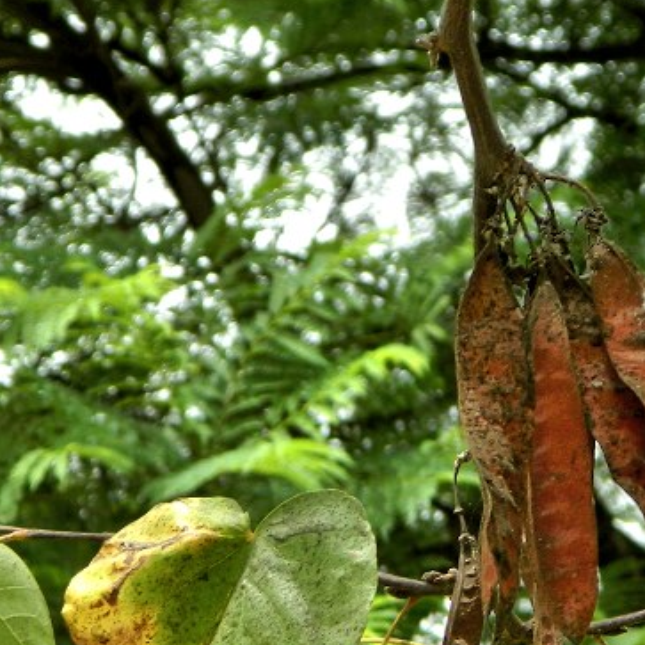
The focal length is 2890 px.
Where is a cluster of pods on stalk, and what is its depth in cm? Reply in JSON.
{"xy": [539, 464], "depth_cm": 70.0}
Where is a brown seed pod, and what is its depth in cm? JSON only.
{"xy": [562, 478], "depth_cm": 69.8}
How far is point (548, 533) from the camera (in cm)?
69.3
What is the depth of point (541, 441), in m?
0.702
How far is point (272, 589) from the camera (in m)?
0.744
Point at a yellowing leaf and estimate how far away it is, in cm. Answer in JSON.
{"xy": [153, 644], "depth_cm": 76.5}
